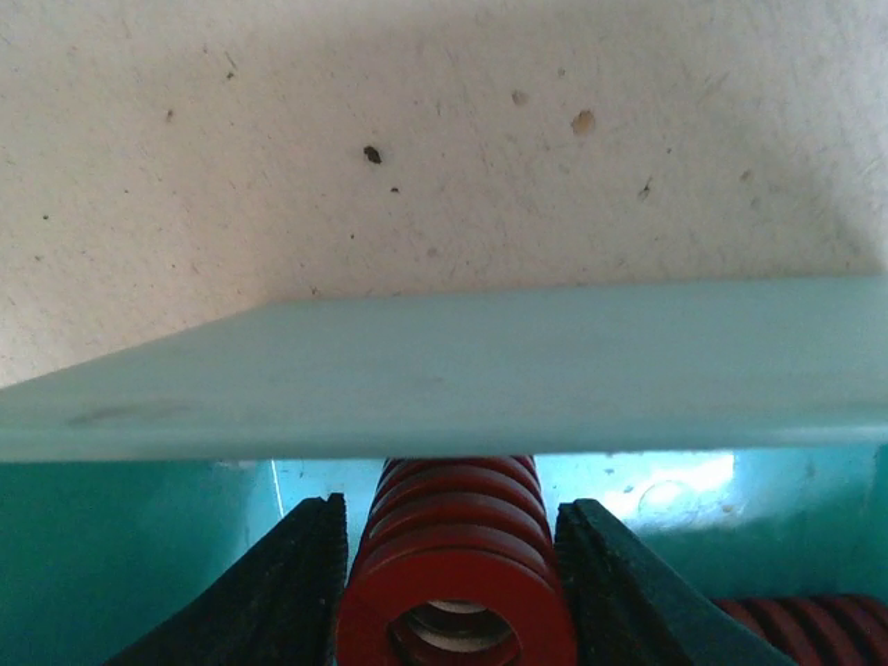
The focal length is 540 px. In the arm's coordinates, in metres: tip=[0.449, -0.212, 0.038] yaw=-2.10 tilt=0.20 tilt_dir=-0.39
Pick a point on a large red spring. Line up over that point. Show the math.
Large red spring: pixel (454, 586)
Where the gripper would land: (457, 529)
Gap right in the picture: about 0.001 m
Gap up in the picture: about 0.011 m (measured parallel to the ground, though from here the point appears below the landing spot)
Picture right, in the arm's axes = (cos(yaw), sin(yaw)) = (cos(-2.10), sin(-2.10)) = (-0.505, -0.863)
Picture up, in the arm's axes = (-sin(yaw), cos(yaw)) = (0.863, -0.505)
Move = gap right * picture right + gap up * picture up = 0.001 * (-0.505, -0.863) + 0.011 * (0.863, -0.505) = (0.009, -0.006) m
New position = tip + move = (0.449, -0.212) + (0.009, -0.006) = (0.458, -0.218) m
Distance to move = sqrt(0.009^2 + (-0.006)^2) = 0.011 m
Lined up before the move (within 0.02 m)? 0.011 < 0.02, so yes
